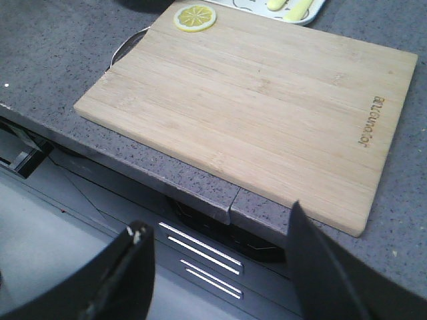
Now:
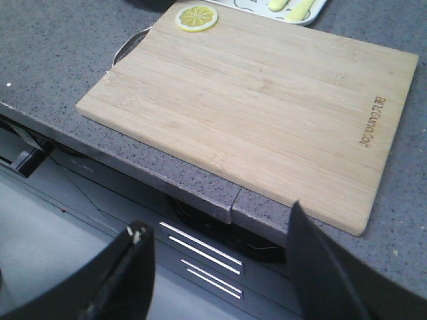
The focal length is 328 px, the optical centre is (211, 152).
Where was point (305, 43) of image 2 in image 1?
[304, 42]
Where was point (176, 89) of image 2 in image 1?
[174, 89]
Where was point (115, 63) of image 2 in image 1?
[113, 63]
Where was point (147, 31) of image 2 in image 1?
[145, 31]
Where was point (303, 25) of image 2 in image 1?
[302, 24]
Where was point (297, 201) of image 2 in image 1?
[297, 202]
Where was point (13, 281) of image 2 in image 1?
[12, 282]
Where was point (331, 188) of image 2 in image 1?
[330, 188]
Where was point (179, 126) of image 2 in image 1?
[177, 126]
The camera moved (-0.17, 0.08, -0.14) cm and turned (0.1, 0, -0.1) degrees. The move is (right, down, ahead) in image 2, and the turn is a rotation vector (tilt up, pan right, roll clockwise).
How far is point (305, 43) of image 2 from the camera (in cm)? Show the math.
Same point in image 1: (304, 42)
Lens distortion: small
Corrected for the turn = (304, 42) rotated by (-0.1, 0, 0.1) degrees = (304, 43)
Shift in x = 304 - 305 = -1 px, too small to triangulate
Depth by eye ≈ 41.1 cm
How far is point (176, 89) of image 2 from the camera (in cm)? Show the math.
Same point in image 1: (174, 89)
Lens distortion: small
Corrected for the turn = (174, 89) rotated by (-0.1, 0, 0.1) degrees = (174, 90)
Shift in x = 174 - 176 = -2 px, too small to triangulate
Depth by eye ≈ 38.5 cm
